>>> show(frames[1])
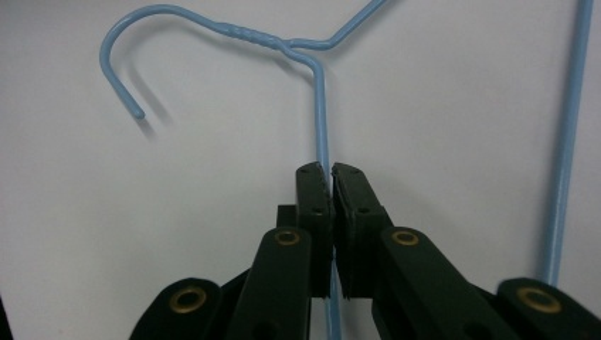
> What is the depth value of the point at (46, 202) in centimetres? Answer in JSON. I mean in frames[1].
{"value_cm": 13}
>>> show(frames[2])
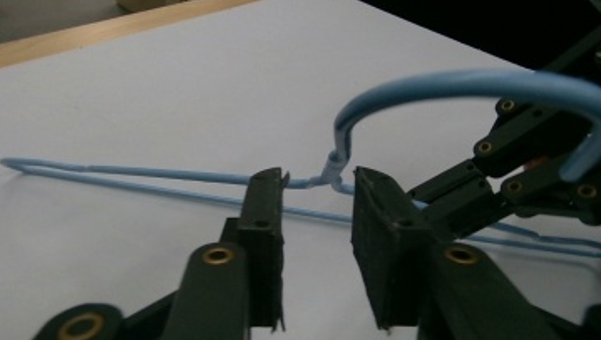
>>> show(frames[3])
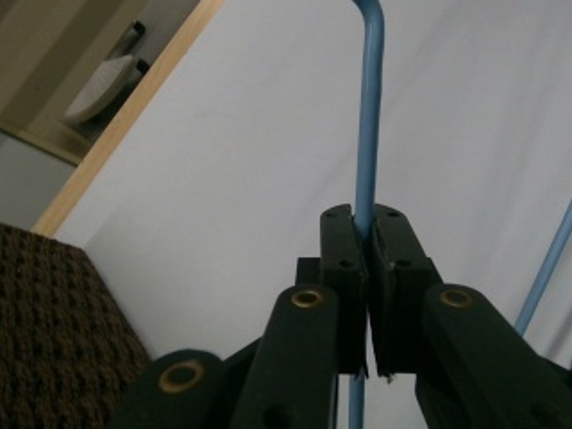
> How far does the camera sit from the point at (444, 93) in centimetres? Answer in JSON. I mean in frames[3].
{"value_cm": 23}
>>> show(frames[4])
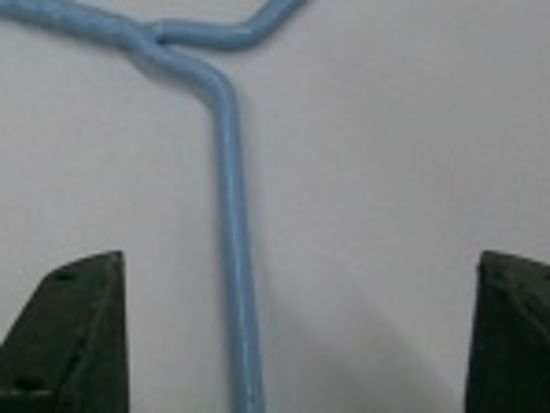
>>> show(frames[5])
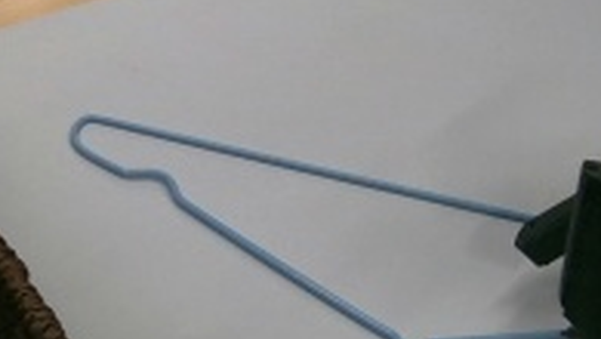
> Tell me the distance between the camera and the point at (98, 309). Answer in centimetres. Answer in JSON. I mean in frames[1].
{"value_cm": 11}
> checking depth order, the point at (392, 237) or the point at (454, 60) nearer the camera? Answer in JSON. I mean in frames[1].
{"value": "point at (392, 237)"}
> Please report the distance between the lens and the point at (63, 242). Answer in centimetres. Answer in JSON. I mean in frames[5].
{"value_cm": 31}
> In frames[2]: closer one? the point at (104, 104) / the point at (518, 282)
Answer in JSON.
{"value": "point at (518, 282)"}
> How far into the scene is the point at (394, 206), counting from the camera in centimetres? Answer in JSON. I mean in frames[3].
{"value_cm": 22}
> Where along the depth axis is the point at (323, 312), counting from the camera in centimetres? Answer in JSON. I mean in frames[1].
{"value_cm": 9}
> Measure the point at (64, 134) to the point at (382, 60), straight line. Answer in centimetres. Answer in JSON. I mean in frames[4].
{"value_cm": 6}
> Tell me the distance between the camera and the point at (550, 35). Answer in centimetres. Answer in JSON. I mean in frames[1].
{"value_cm": 13}
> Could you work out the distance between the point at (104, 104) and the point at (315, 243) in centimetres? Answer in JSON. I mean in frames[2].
{"value_cm": 22}
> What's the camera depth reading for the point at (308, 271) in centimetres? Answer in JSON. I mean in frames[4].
{"value_cm": 13}
